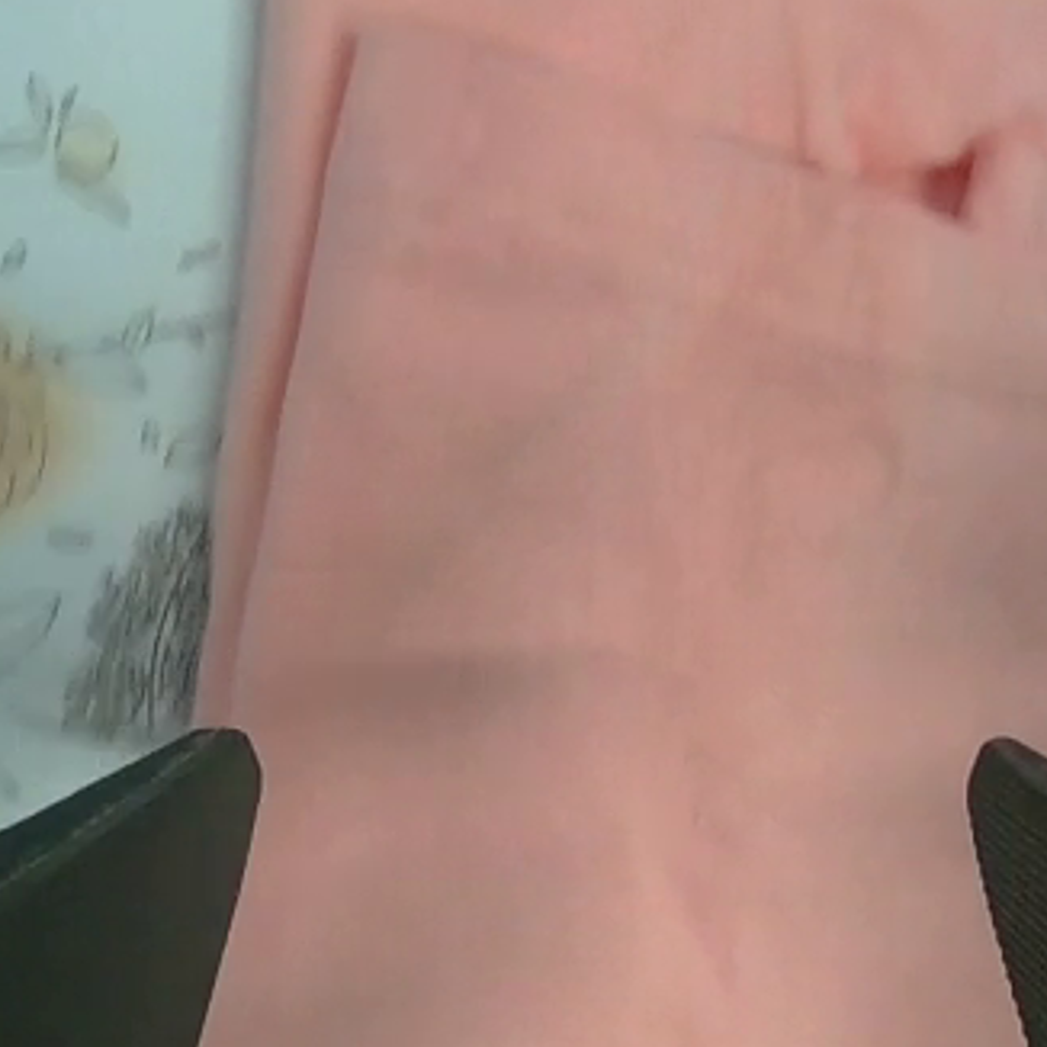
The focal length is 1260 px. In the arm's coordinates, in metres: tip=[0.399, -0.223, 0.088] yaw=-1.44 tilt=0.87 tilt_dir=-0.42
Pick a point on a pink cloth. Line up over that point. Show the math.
Pink cloth: at (727, 483)
Going straight down, the gripper lands at: (408, 667)
Offset right in the picture ≈ 0.060 m
Offset up in the picture ≈ 0.027 m
Picture right, in the arm's axes = (cos(yaw), sin(yaw)) = (cos(-1.44), sin(-1.44)) = (0.130, -0.991)
Picture up, in the arm's axes = (-sin(yaw), cos(yaw)) = (0.991, 0.130)
Move = offset right × picture right + offset up × picture up = 0.060 × (0.130, -0.991) + 0.027 × (0.991, 0.130) = (0.035, -0.056) m
Goal = tip + move = (0.399, -0.223) + (0.035, -0.056) = (0.434, -0.279) m
Length of the move = √(0.035² + (-0.056)²) = 0.066 m
Lined up before moving (within 0.02 m)? 0.066 ≥ 0.02, so no
